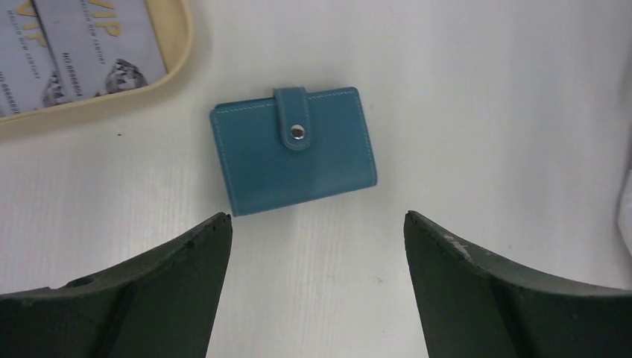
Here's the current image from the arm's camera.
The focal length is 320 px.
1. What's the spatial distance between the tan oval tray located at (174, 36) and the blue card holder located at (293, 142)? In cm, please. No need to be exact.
approx. 10 cm
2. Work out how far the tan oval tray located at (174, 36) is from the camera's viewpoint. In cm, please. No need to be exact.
approx. 20 cm
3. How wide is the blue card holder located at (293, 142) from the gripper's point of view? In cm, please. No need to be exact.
approx. 10 cm
